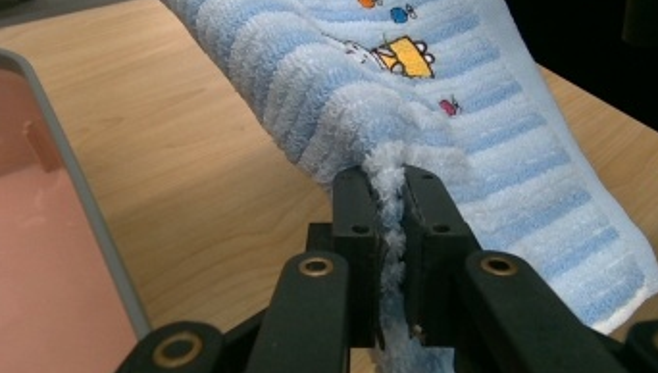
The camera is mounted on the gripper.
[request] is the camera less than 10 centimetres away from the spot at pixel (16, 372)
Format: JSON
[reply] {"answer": false}
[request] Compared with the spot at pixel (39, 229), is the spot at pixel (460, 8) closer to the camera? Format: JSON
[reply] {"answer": true}
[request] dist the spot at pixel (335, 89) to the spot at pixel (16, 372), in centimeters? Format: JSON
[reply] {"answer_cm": 21.7}
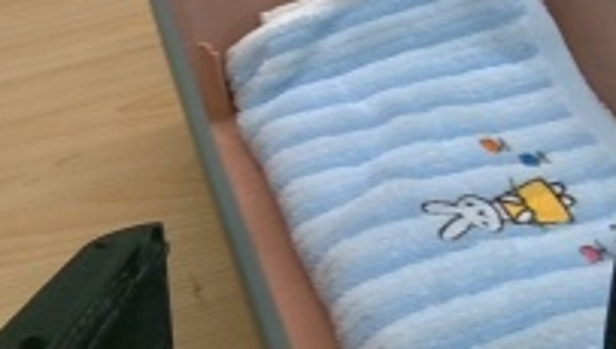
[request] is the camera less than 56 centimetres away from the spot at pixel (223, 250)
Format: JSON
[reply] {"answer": true}
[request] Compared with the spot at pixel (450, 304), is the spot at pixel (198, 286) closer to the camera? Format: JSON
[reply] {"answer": false}
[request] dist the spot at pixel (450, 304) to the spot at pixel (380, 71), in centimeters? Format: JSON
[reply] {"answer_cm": 12.4}
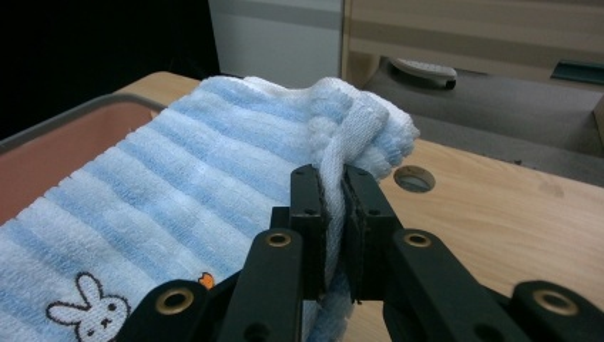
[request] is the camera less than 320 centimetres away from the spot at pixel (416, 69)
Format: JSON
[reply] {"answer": true}
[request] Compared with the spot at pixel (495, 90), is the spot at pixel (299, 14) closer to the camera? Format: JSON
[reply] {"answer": true}
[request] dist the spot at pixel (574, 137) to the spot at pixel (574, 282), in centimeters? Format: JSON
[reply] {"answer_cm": 148.5}
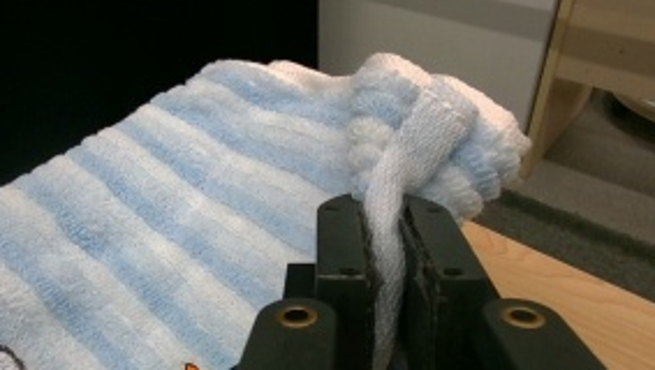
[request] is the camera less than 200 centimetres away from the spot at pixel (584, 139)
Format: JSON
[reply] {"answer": true}
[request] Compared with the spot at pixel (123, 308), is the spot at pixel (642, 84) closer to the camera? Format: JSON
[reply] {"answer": false}
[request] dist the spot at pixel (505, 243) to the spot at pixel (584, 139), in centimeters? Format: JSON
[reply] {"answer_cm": 138.0}
